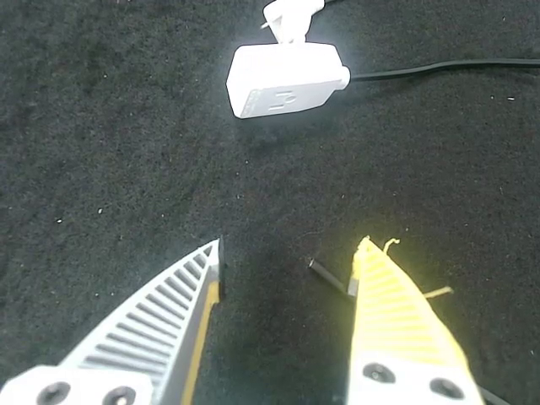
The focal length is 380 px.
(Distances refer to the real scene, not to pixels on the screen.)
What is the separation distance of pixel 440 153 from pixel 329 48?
8.5cm

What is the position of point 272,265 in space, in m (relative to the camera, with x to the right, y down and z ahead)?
(0.006, 0.032, 0.176)

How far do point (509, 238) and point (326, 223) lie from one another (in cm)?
9.9

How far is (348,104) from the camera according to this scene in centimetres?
21.1

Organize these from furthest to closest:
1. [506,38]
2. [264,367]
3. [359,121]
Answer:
1. [506,38]
2. [359,121]
3. [264,367]

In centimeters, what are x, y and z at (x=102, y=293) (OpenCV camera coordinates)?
(-6.6, 4.0, 16.1)

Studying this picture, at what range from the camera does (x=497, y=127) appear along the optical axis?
22.4 centimetres

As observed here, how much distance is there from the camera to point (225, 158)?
0.189 metres

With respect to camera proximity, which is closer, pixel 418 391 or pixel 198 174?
pixel 418 391

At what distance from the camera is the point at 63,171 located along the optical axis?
17.4 cm

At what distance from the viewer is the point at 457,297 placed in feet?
0.613

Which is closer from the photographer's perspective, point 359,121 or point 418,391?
point 418,391

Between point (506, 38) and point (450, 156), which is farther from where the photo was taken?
point (506, 38)

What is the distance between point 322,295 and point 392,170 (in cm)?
7.7

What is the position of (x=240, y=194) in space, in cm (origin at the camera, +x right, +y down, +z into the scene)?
(-0.9, -0.1, 18.4)

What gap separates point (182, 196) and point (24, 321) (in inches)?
3.17

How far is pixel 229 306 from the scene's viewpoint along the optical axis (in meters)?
0.168

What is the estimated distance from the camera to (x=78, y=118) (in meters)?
0.183

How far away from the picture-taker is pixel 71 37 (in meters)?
0.196

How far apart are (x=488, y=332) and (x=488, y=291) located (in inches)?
0.76

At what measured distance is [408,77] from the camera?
225mm

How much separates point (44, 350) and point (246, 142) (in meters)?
0.125

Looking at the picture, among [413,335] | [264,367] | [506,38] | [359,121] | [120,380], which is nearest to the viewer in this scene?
[120,380]
